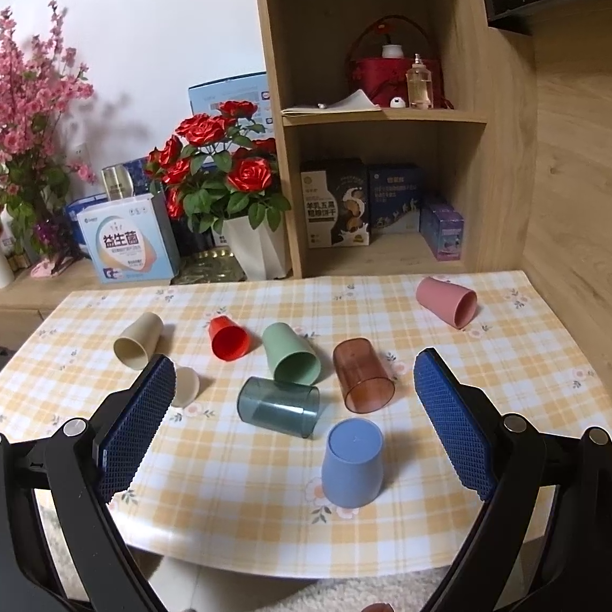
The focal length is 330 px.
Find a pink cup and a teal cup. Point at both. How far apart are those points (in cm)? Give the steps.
Pink cup: pixel (453, 303), depth ≈ 51.6 cm
Teal cup: pixel (277, 342), depth ≈ 48.3 cm
Gap in the image plane ≈ 30.0 cm
Depth gap = 51.6 − 48.3 = 3.3 cm
Straight-line distance = √(gap in the image plane² + depth gap²) = √(30.0² + 3.3²) = 30.2 cm
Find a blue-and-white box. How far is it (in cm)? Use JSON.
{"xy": [129, 236], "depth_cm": 83.4}
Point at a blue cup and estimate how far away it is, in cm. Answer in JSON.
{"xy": [352, 470], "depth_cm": 26.4}
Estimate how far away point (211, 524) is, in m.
0.291
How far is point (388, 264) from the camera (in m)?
0.819
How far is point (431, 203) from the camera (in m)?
0.848
